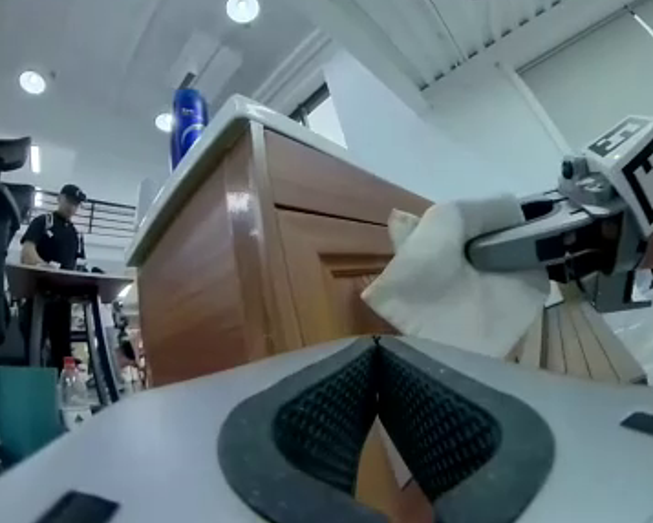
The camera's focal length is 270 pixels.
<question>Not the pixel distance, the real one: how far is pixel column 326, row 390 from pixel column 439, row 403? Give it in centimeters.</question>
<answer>3.6 cm</answer>
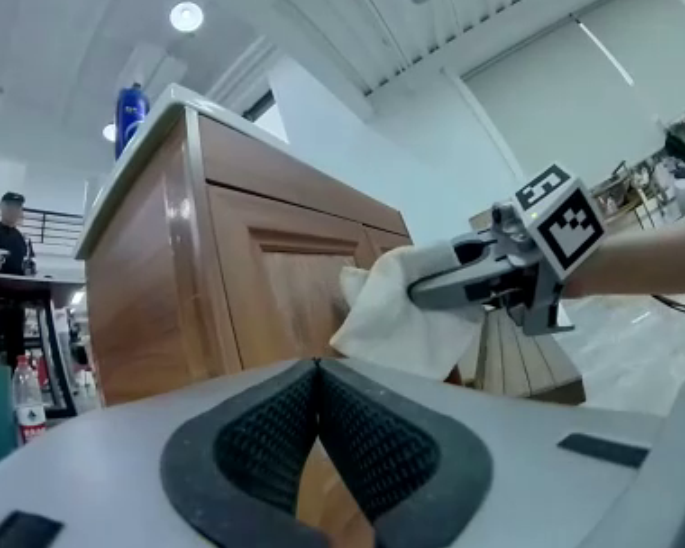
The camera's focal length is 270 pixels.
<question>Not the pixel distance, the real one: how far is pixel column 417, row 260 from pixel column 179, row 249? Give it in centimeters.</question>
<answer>23.0 cm</answer>
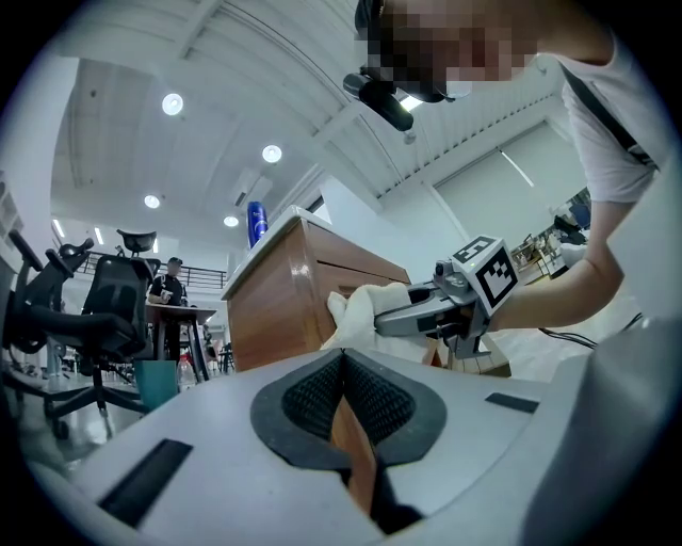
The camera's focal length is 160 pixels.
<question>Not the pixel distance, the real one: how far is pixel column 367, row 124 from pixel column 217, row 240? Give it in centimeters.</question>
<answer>632.9 cm</answer>
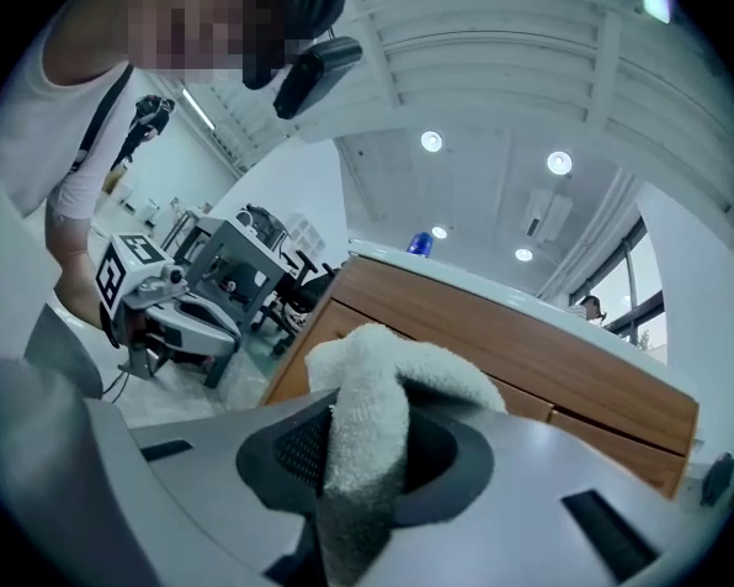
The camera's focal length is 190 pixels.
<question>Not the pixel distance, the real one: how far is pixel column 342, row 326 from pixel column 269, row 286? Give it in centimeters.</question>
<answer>89.5 cm</answer>
